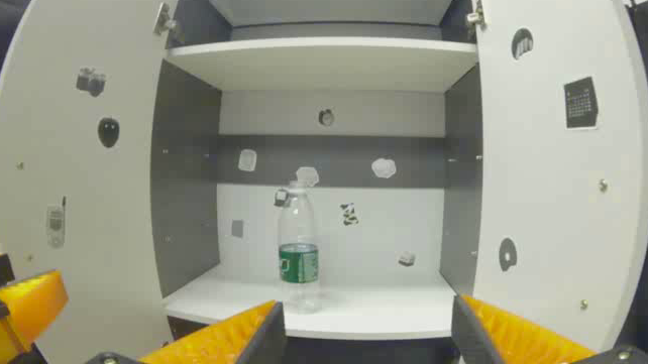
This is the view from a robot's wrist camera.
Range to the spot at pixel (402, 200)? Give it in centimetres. Approx. 66.7 centimetres
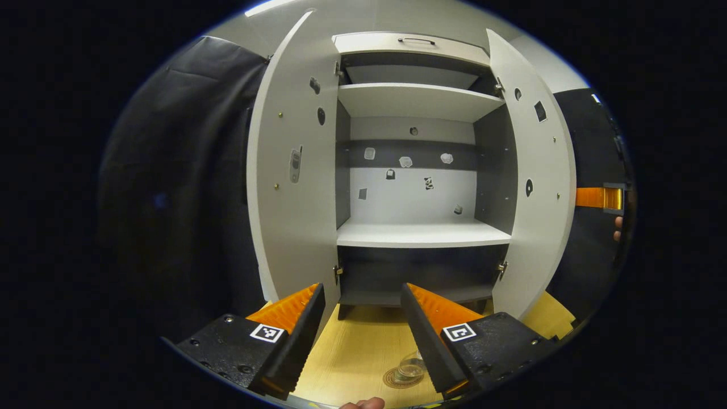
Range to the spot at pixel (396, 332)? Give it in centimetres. Approx. 41.5 centimetres
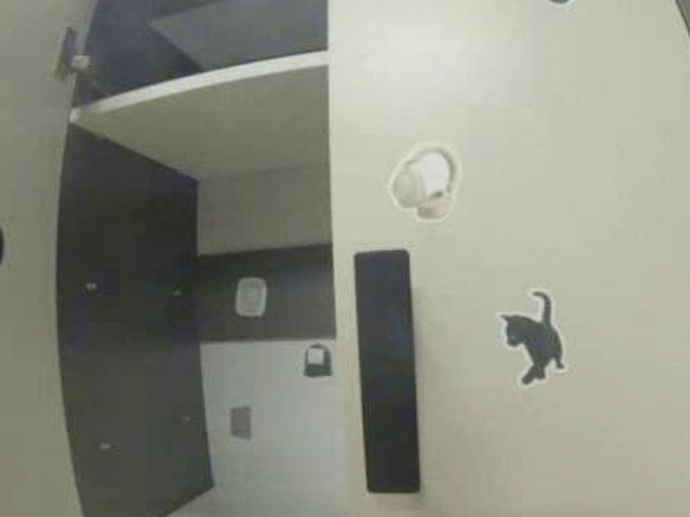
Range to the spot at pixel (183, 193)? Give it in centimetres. Approx. 66.1 centimetres
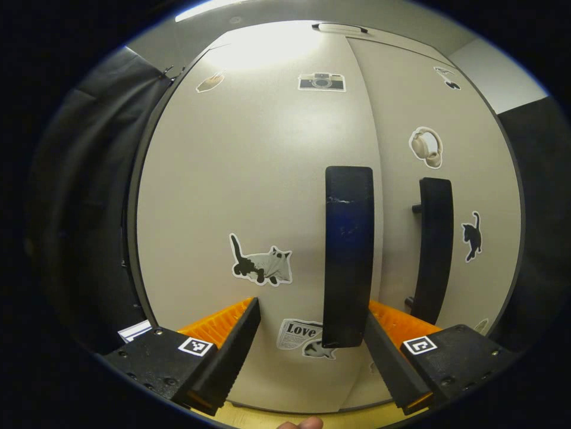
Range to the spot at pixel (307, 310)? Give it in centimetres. Approx. 14.7 centimetres
